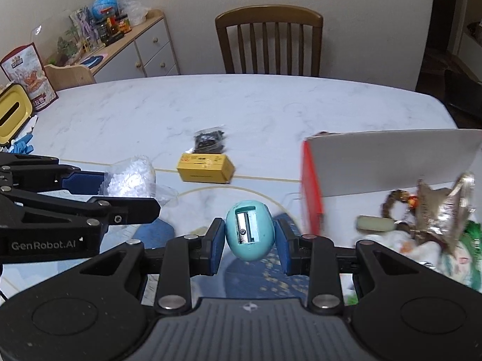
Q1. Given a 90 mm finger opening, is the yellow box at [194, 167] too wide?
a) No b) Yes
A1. a

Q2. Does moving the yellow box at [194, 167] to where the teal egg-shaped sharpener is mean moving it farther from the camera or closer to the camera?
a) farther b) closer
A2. b

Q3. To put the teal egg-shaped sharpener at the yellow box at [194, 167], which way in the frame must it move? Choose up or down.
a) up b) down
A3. a

